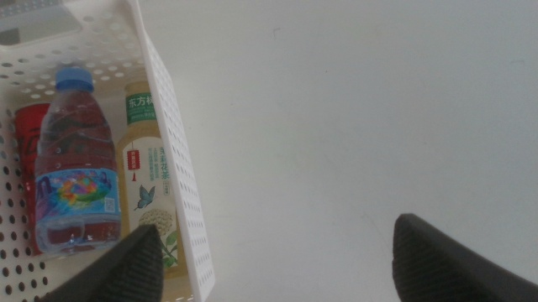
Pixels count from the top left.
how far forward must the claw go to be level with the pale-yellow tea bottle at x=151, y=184 7.4 in from the fingertips.
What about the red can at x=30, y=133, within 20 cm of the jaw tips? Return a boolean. false
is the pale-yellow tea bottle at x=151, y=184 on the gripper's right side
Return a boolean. false
